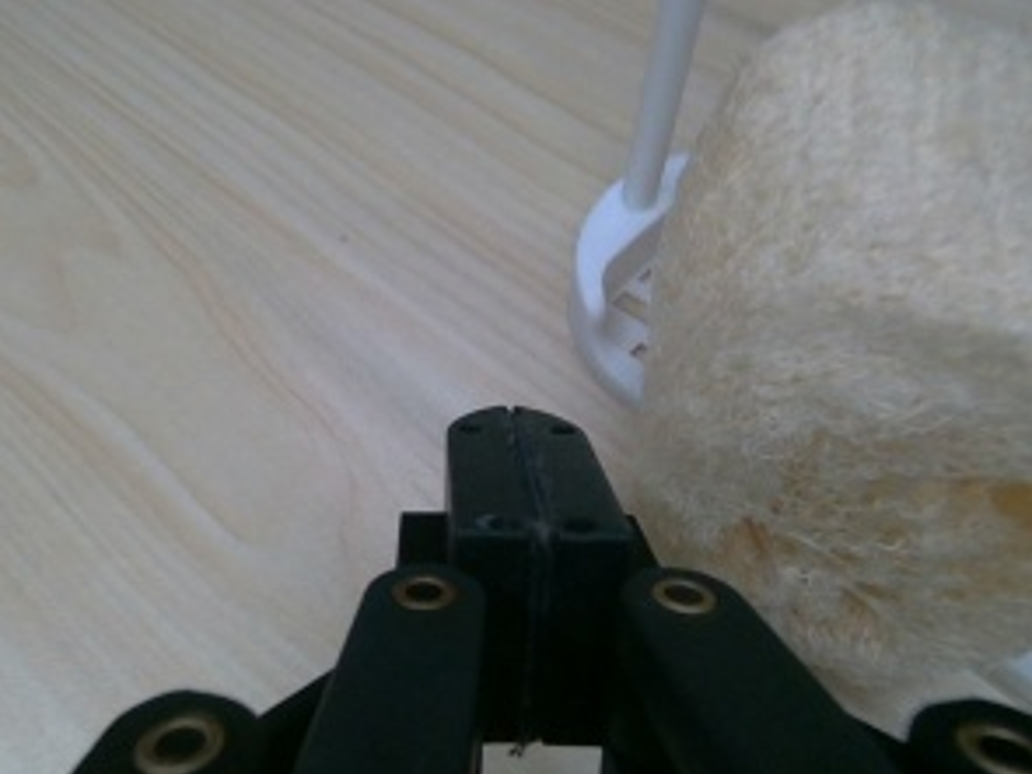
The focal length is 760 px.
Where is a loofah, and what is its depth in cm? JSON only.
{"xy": [813, 481], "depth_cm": 10.2}
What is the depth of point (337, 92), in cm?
21.3
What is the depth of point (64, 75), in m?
0.226
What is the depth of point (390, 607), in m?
0.067
